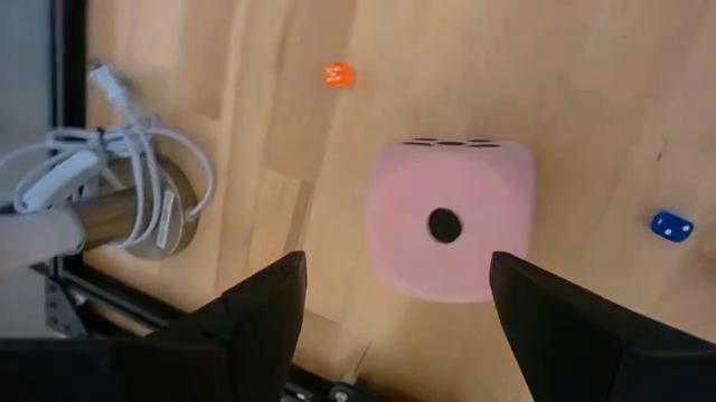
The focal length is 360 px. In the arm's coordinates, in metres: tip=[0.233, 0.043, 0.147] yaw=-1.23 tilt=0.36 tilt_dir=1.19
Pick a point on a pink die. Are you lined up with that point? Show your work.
Pink die: at (481, 199)
Going straight down, the gripper lands at: (434, 208)
Gap right in the image ~ 0.027 m
Gap up in the image ~ 0.016 m
Image right, in the arm's axes = (cos(yaw), sin(yaw)) = (cos(-1.23), sin(-1.23)) = (0.334, -0.942)
Image up, in the arm's axes = (-sin(yaw), cos(yaw)) = (0.942, 0.334)
Move = gap right * image right + gap up * image up = 0.027 * (0.334, -0.942) + 0.016 * (0.942, 0.334) = (0.024, -0.020) m
New position = tip + move = (0.233, 0.043) + (0.024, -0.020) = (0.257, 0.023) m
Distance to move = sqrt(0.024**2 + (-0.020)**2) = 0.031 m
Lined up (within 0.02 m)? 0.031 >= 0.02, so no
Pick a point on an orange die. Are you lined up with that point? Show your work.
Orange die: at (339, 77)
Going straight down, the gripper lands at: (434, 208)
Gap right in the image ~ -0.062 m
Gap up in the image ~ 0.089 m
Image right, in the arm's axes = (cos(yaw), sin(yaw)) = (cos(-1.23), sin(-1.23)) = (0.334, -0.942)
Image up, in the arm's axes = (-sin(yaw), cos(yaw)) = (0.942, 0.334)
Move = gap right * image right + gap up * image up = -0.062 * (0.334, -0.942) + 0.089 * (0.942, 0.334) = (0.063, 0.088) m
New position = tip + move = (0.233, 0.043) + (0.063, 0.088) = (0.296, 0.131) m
Distance to move = sqrt(0.063**2 + 0.088**2) = 0.108 m
Lined up (within 0.02 m)? 0.108 >= 0.02, so no
